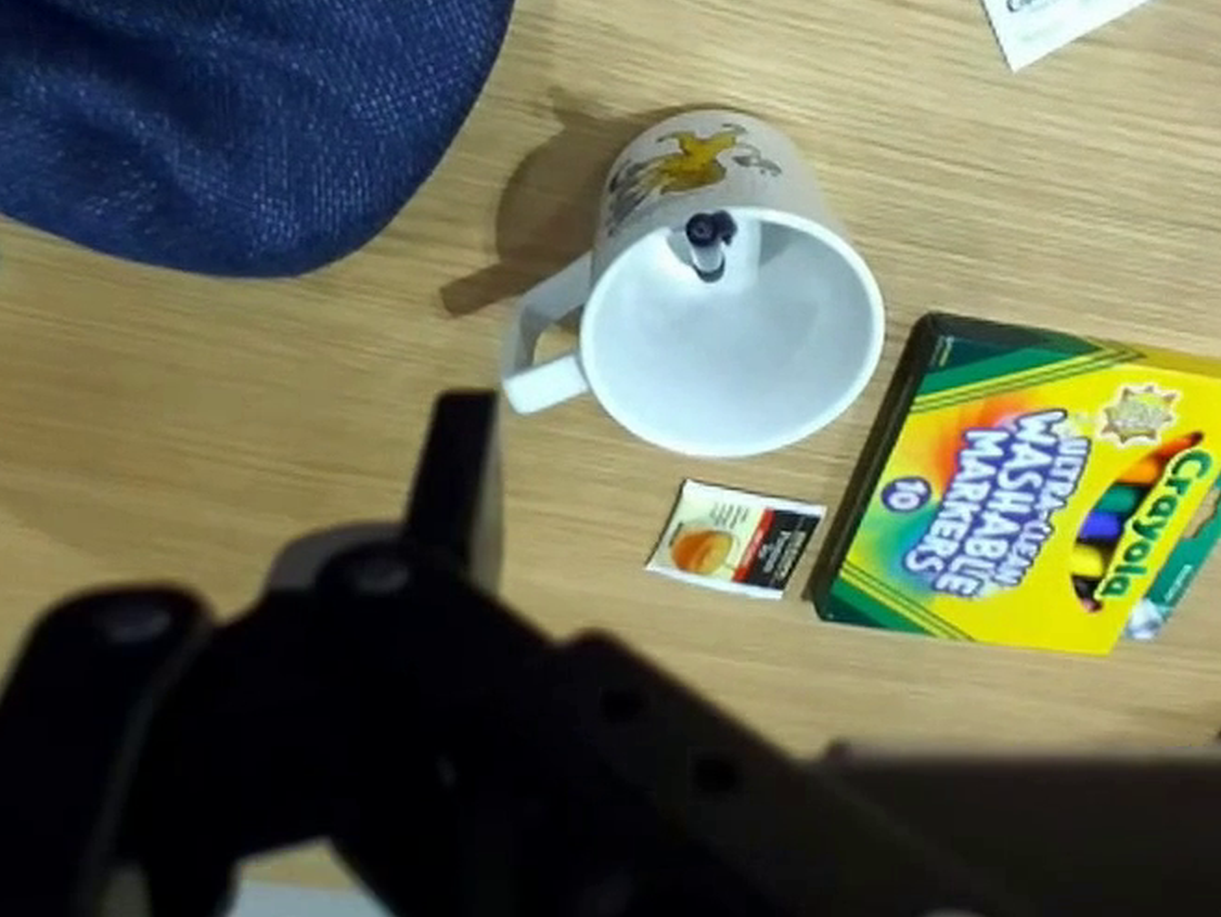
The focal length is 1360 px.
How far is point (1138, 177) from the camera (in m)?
0.51
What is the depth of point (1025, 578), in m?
0.60
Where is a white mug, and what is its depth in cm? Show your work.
Pixel: (724, 297)
Edges: (667, 447), (754, 117)
Size in pixels = √((754 − 667)² + (447 − 117)²) = 341 px
True size ≈ 11.7 cm
Depth = focal length × true size ÷ size in pixels = 1360 × 11.7 ÷ 341 = 46.7 cm
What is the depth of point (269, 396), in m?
0.54
